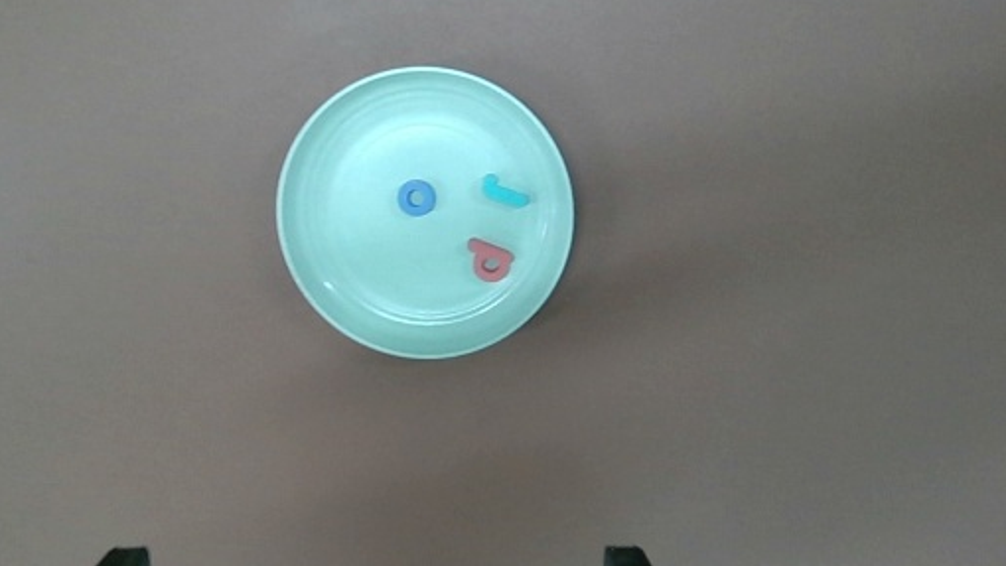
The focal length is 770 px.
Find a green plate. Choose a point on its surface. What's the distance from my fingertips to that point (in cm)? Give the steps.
Where the fingertips would meet: at (380, 563), depth ≈ 16.4 cm
Green plate: at (425, 188), depth ≈ 52.2 cm
Forward = object depth - fingertip depth = 52.2 - 16.4 = 35.8 cm
Right of the fingertips ≈ 0.8 cm
Down from the fingertips ≈ -12.1 cm
Total distance = sqrt(forward^2 + right^2 + down^2) = sqrt(35.8^2 + 0.8^2 + (-12.1)^2) = 37.8 cm
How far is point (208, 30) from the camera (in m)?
0.51
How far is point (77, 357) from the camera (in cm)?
58.3
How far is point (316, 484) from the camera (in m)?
0.59
